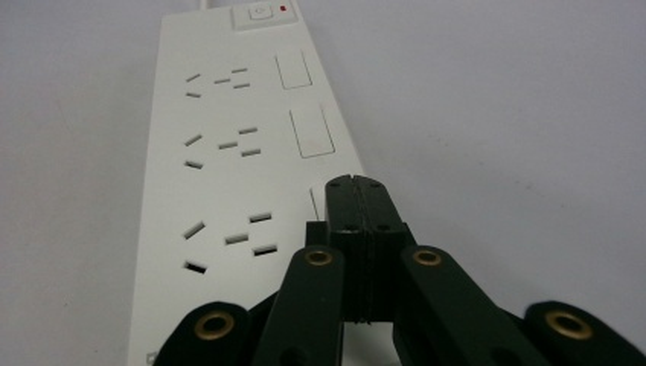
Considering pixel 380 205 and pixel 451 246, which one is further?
pixel 451 246

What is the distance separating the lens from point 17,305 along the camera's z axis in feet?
0.41

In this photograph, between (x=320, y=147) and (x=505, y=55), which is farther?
(x=505, y=55)

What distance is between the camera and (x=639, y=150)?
16.0 cm

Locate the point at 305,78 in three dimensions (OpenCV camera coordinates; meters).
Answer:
(-0.008, -0.051, 0.159)

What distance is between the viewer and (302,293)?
0.06m

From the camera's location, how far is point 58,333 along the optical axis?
118mm

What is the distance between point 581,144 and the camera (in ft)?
0.53

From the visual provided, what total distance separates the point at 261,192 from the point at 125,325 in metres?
0.07

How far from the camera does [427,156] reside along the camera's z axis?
0.527ft

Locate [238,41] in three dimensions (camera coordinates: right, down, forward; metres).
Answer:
(-0.045, -0.077, 0.180)

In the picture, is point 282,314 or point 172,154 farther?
point 172,154

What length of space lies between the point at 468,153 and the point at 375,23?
126mm

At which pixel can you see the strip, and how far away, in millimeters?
(229,153), 133 millimeters

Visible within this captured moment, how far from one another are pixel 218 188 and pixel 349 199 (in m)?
0.06

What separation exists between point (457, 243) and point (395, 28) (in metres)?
0.16

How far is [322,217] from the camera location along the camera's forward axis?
0.339 ft

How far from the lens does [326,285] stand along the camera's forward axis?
0.06 meters
